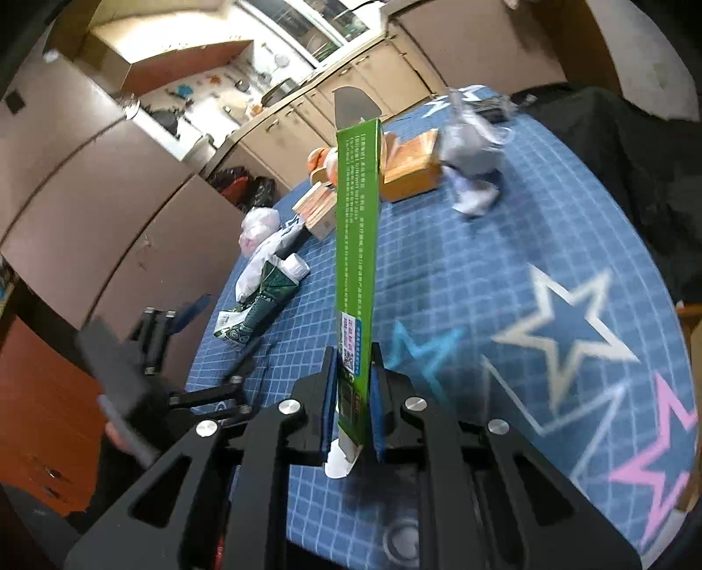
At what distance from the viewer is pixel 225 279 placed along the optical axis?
68.7 cm

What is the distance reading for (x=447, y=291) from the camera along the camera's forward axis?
15.6 centimetres

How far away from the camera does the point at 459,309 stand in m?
0.144

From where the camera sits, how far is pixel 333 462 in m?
0.135

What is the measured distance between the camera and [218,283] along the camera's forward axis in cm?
66.4

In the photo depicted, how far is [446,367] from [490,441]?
0.072m

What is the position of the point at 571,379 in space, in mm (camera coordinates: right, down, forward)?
(93, 39, 82)

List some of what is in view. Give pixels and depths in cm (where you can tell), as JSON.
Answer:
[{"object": "brown fridge", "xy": [88, 184]}, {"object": "long green box", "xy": [358, 246], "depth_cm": 9.2}, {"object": "blue checked tablecloth", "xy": [505, 272], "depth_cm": 13.5}]

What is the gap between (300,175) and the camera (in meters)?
1.268

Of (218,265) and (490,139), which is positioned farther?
(218,265)

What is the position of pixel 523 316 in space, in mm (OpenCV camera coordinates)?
(84, 14, 115)

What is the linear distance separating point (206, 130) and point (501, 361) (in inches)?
82.80

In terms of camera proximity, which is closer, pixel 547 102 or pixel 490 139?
pixel 490 139

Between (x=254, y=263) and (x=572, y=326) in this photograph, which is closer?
(x=572, y=326)

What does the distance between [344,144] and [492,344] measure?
112 mm

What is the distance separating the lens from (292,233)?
0.328 metres

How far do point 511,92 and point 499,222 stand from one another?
981 mm

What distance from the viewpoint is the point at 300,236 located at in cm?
35.7
